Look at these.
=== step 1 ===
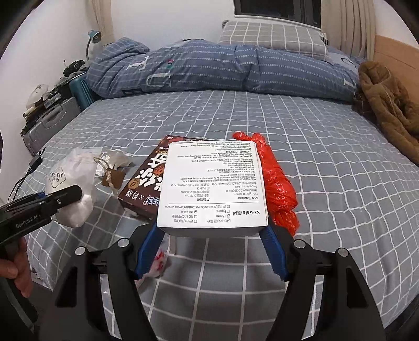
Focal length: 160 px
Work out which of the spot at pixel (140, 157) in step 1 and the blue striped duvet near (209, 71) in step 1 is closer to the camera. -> The spot at pixel (140, 157) in step 1 is closer.
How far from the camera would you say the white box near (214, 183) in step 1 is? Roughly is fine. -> Somewhere near 11 centimeters.
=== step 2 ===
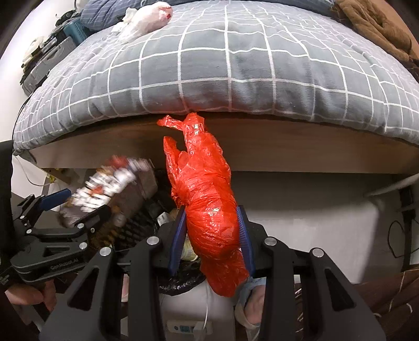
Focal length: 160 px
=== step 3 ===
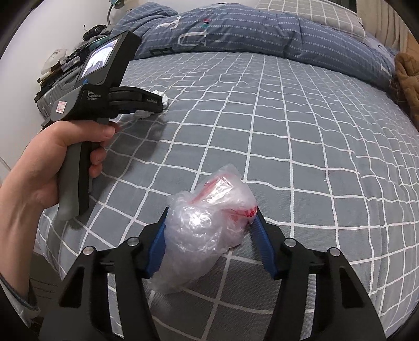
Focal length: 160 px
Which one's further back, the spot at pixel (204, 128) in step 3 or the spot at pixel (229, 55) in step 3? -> The spot at pixel (229, 55) in step 3 is farther.
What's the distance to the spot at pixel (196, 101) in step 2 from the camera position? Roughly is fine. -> The spot at pixel (196, 101) in step 2 sits about 16 centimeters away.
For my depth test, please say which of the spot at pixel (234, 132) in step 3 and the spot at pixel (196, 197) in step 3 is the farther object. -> The spot at pixel (234, 132) in step 3, I'd say.
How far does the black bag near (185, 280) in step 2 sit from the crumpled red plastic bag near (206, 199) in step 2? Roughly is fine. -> That's roughly 26 centimeters.
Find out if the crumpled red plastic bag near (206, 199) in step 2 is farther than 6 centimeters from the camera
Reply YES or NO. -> YES
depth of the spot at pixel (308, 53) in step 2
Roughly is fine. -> The depth is 12 centimeters.
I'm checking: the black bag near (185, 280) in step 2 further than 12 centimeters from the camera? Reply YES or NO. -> YES
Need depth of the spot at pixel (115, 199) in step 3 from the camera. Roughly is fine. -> 16 centimeters.
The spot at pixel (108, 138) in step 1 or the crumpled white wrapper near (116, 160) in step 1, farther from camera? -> Probably the spot at pixel (108, 138) in step 1.
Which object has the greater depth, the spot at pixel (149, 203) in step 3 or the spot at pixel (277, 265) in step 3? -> The spot at pixel (149, 203) in step 3 is further.
